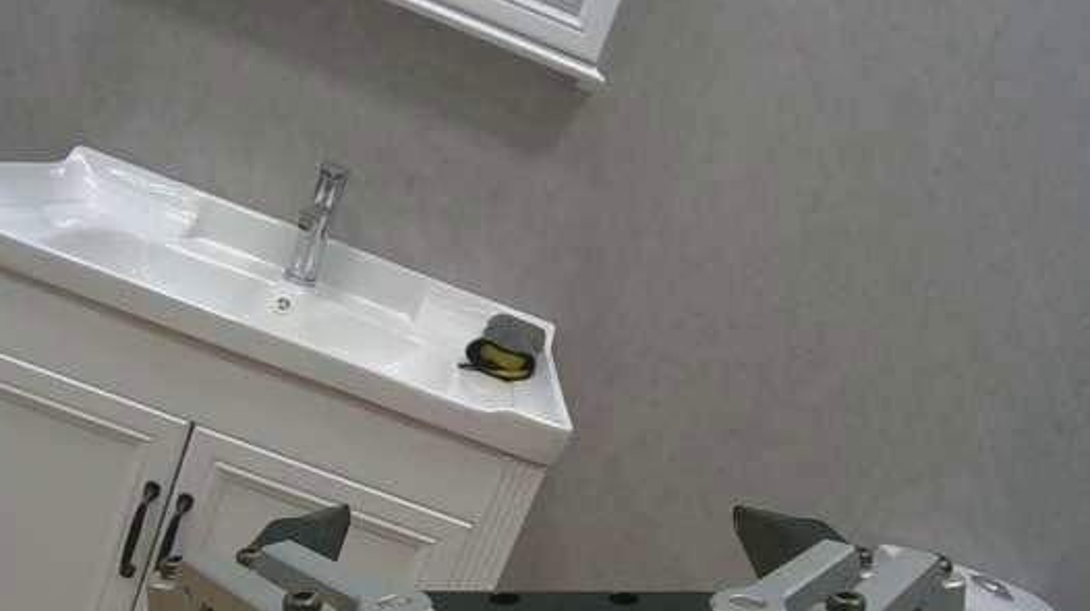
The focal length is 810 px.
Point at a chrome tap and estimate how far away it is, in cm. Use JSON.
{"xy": [313, 220], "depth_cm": 118.4}
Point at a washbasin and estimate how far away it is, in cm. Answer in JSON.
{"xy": [88, 224], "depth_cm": 111.9}
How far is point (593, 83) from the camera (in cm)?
112.6
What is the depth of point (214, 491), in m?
0.863
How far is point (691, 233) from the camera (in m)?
1.266
